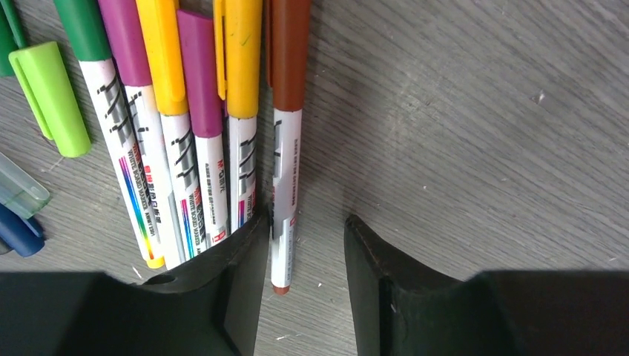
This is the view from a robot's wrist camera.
Are the gripper and the yellow-capped pen seen at column 230, row 64 aligned to within 34 mm?

No.

how much do we shift the wrist sideways to center the fingers on the yellow cap seen at column 158, row 16
Give it in mm.

43 mm to the left, more or less.

How far into the scene is the yellow cap seen at column 158, row 16, counting from the camera in mm?

96 mm.

What distance along the pointing axis separates the jaws from the yellow-capped pen seen at column 230, row 64 in mm?

14 mm in the pointing direction.

